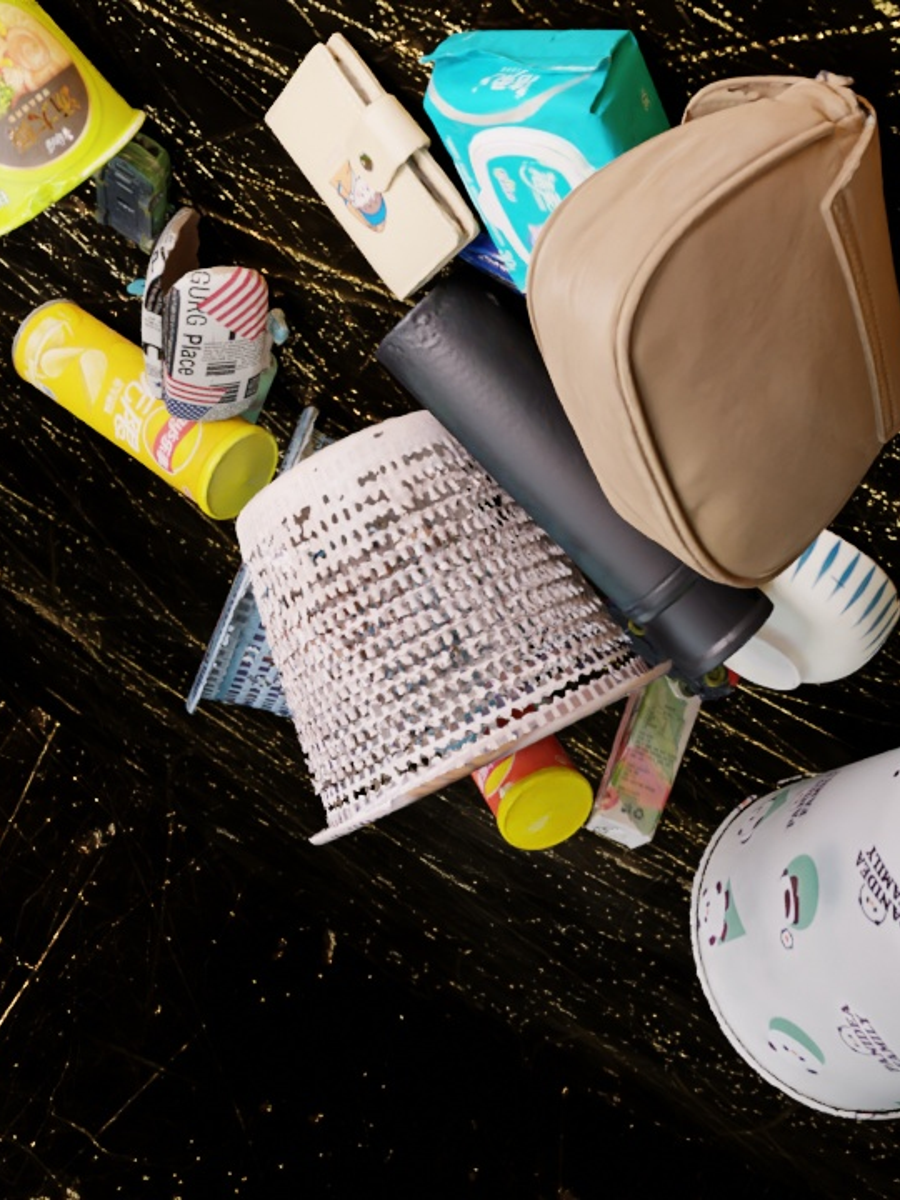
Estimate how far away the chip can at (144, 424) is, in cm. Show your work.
Opposite edges: (28, 316), (259, 489)
Actual span parallel to the image plane ≈ 20.7 cm
Span in pixels = √((259 - 28)² + (489 - 316)²) = 289 px
Focal length ≈ 1530 px
Depth = focal length · actual span / span in pixels = 1530 · 20.7 / 289 = 109.6 cm
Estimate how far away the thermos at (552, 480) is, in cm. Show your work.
Opposite edges: (419, 300), (741, 646)
Actual span parallel to the image plane ≈ 25.3 cm
Span in pixels = √((741 - 419)² + (646 - 300)²) = 473 px
Depth = focal length · actual span / span in pixels = 1530 · 25.3 / 473 = 81.8 cm
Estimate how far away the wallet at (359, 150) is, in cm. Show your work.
Opposite edges: (298, 65), (447, 264)
Actual span parallel to the image plane ≈ 12.0 cm
Span in pixels = √((447 - 298)² + (264 - 65)²) = 249 px
Depth = focal length · actual span / span in pixels = 1530 · 12.0 / 249 = 73.7 cm
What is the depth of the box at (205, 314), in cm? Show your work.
Opposite edges: (191, 207), (191, 420)
Actual span parallel to the image plane ≈ 13.4 cm
Span in pixels = 420 - 207 = 213 px
Depth = focal length · actual span / span in pixels = 1530 · 13.4 / 213 = 96.3 cm
